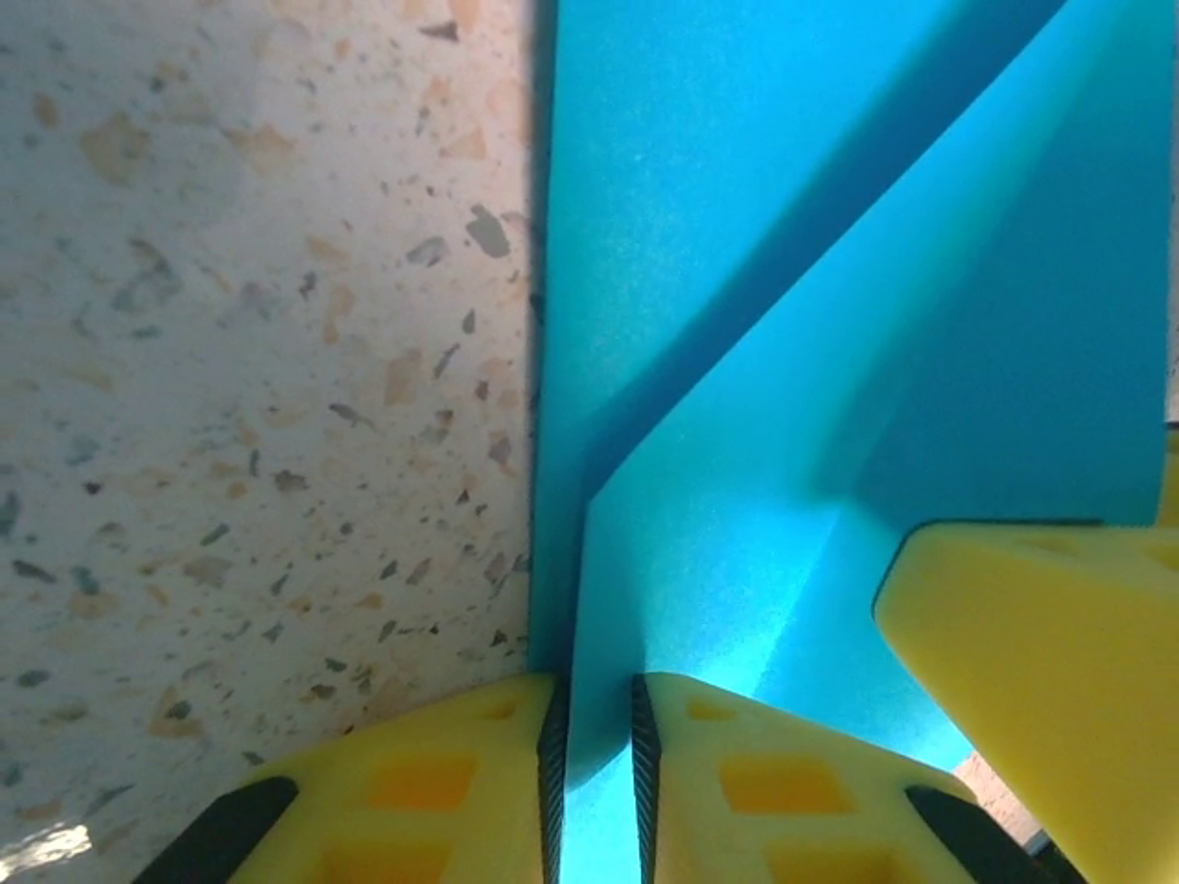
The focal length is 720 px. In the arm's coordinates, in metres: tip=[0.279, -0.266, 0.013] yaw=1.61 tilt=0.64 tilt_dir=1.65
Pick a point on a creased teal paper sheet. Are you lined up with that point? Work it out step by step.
Creased teal paper sheet: pixel (960, 360)
Spot straight below the gripper: (599, 704)
Offset right in the image ≈ 0.063 m
Offset up in the image ≈ 0.036 m
Image right, in the arm's axes = (cos(yaw), sin(yaw)) = (cos(1.61), sin(1.61)) = (-0.039, 0.999)
Image up, in the arm's axes = (-sin(yaw), cos(yaw)) = (-0.999, -0.039)
Move = offset right × image right + offset up × image up = 0.063 × (-0.039, 0.999) + 0.036 × (-0.999, -0.039) = (-0.038, 0.062) m
Target = tip + move = (0.279, -0.266) + (-0.038, 0.062) = (0.241, -0.204) m
Distance to move = √((-0.038)² + 0.062²) = 0.073 m
Lined up (within 0.02 m)? 0.073 ≥ 0.02, so no
